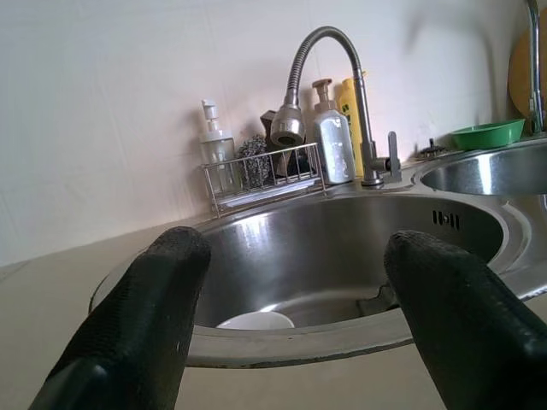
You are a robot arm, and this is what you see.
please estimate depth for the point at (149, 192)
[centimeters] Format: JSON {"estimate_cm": 57}
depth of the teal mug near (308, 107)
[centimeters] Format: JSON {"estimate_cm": null}
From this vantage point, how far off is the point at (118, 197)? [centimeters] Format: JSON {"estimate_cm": 56}
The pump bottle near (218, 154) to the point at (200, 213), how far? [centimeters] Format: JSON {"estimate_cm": 11}
